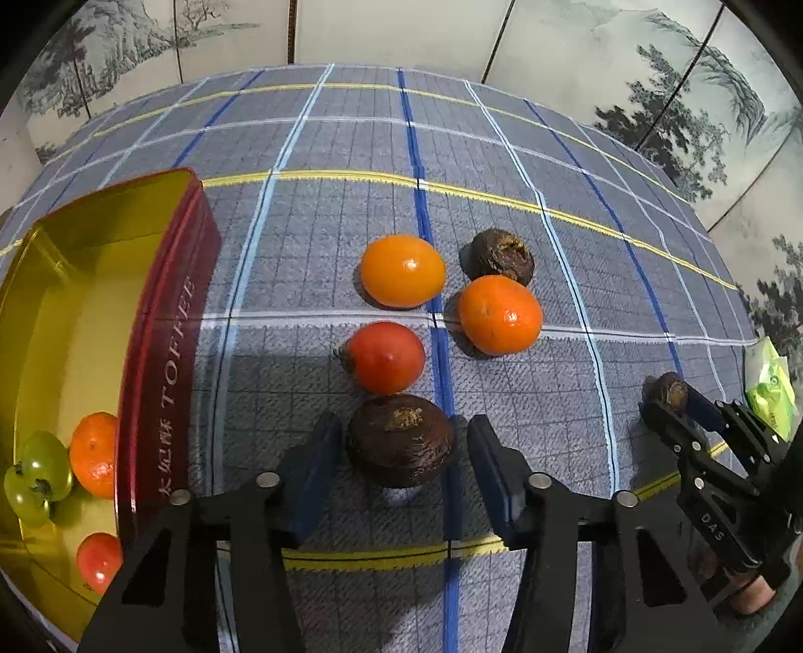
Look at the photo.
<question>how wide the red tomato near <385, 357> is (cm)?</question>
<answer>3.0 cm</answer>
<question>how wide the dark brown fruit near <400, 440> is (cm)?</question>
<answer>3.8 cm</answer>
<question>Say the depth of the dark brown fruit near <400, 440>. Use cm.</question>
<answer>10.1 cm</answer>
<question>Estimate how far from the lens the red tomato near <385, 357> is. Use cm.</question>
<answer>11.4 cm</answer>
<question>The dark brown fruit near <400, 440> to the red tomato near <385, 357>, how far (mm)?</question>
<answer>31 mm</answer>
